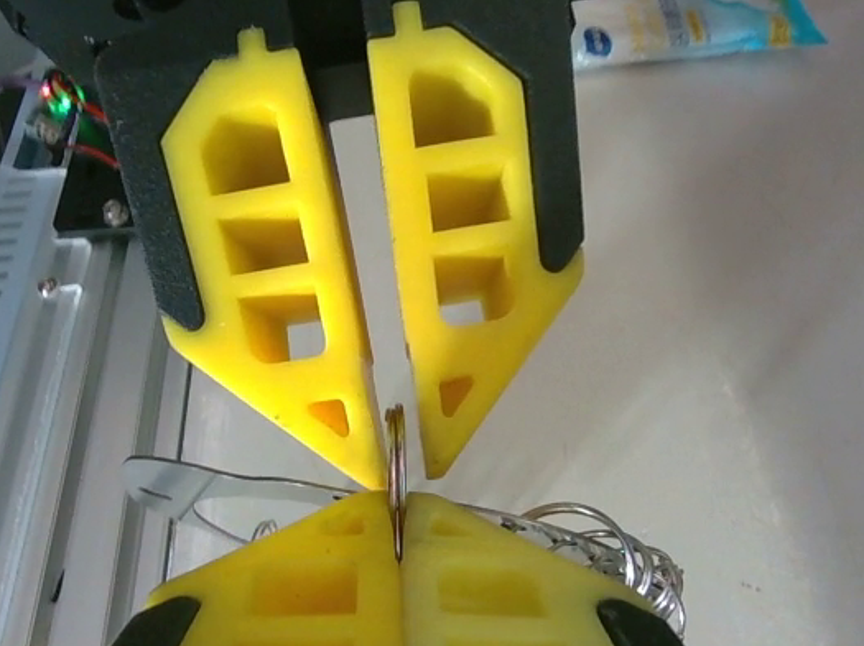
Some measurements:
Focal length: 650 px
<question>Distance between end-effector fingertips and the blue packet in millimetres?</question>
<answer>Roughly 408 mm.</answer>
